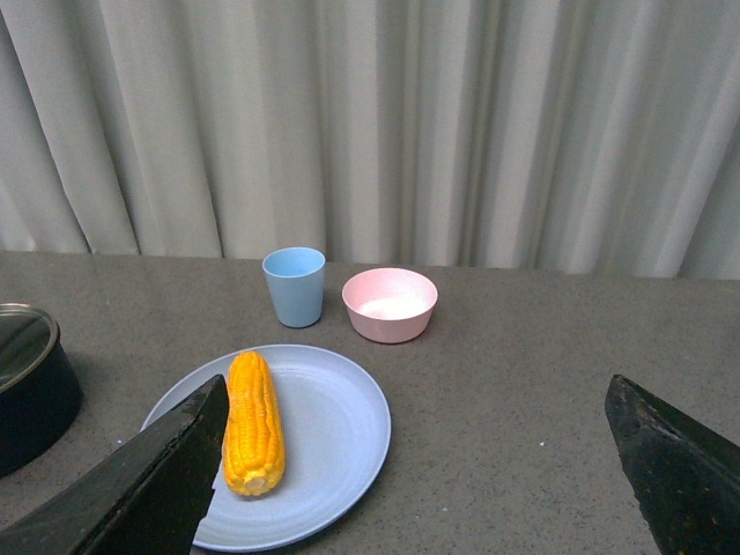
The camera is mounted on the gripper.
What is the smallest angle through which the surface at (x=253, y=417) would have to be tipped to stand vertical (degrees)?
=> Around 82 deg.
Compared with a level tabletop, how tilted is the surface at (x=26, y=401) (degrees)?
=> Around 86 deg.
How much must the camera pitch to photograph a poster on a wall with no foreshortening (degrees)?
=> Around 30 deg.
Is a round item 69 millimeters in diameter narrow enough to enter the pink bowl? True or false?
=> True.
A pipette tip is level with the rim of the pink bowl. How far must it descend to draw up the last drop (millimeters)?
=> Around 39 millimeters.
